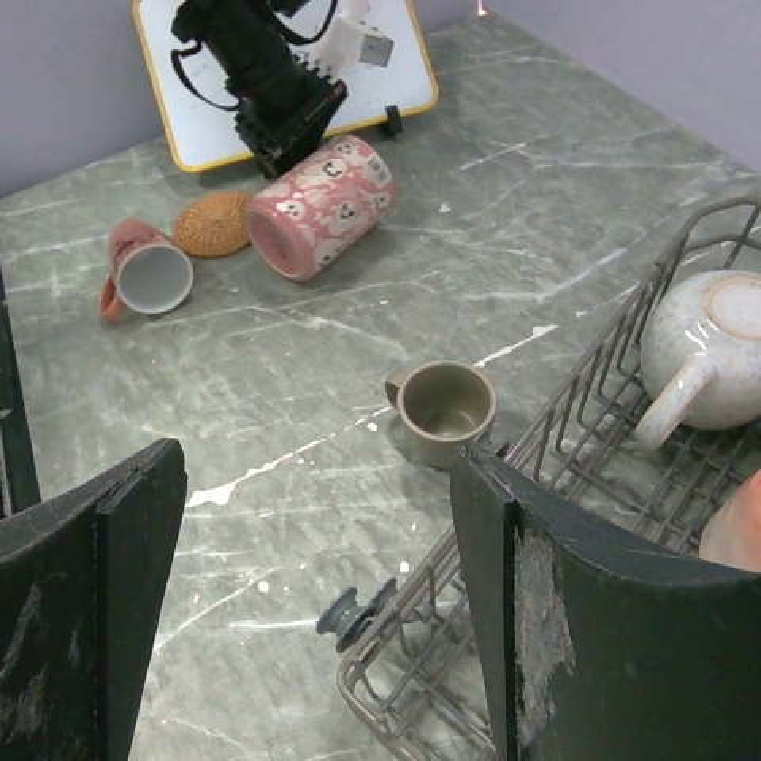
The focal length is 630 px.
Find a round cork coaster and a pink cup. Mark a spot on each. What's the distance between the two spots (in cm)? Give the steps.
Round cork coaster: at (211, 230), depth ≈ 63.7 cm
Pink cup: at (332, 198), depth ≈ 54.2 cm
Gap in the image plane ≈ 12.5 cm
Depth gap = 63.7 - 54.2 = 9.5 cm
Straight-line distance = √(gap in the image plane² + depth gap²) = √(12.5² + 9.5²) = 15.7 cm
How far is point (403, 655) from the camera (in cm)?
37.9
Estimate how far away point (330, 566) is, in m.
0.419
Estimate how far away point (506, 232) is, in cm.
58.6
